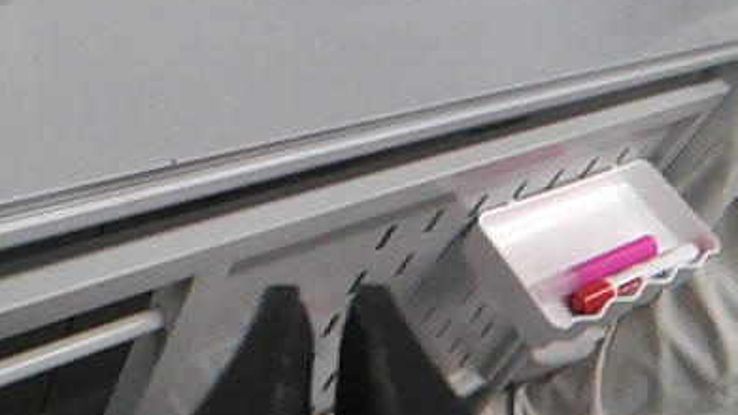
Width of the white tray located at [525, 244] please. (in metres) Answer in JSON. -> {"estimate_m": 0.100}
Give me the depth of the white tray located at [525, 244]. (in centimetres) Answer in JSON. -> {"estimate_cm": 60.4}
